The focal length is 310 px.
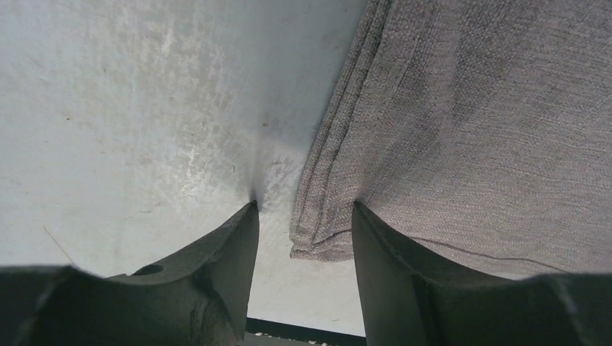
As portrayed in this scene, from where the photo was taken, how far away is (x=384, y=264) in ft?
0.277

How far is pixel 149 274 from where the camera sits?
0.227 ft

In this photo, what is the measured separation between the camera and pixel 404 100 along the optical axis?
108mm

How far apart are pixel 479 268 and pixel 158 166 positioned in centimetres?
18.9

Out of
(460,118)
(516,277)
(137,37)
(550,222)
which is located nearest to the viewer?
(137,37)

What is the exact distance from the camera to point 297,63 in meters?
0.099

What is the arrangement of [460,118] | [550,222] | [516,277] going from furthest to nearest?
1. [516,277]
2. [550,222]
3. [460,118]

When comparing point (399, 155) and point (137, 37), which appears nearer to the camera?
point (137, 37)

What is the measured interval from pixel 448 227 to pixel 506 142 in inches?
2.25

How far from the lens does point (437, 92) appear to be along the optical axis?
0.346ft

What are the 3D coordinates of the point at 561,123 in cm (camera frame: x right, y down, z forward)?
(9.5, -1.9, 11.4)

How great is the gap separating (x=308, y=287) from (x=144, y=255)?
107 millimetres

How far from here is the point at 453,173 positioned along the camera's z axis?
0.436 feet

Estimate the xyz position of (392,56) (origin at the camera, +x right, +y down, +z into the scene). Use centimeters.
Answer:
(2.7, -3.6, 9.7)

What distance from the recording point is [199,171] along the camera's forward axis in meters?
0.134

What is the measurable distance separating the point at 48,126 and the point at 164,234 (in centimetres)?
7.5

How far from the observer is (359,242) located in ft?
0.407

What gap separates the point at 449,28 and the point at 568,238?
0.150 m

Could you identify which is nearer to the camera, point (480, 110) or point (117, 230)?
point (480, 110)

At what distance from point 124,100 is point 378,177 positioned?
4.01 inches

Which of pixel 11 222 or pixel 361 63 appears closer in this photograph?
pixel 361 63

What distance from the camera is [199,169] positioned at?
13.3 cm

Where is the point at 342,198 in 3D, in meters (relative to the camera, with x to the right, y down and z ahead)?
(0.017, 0.012, 0.144)
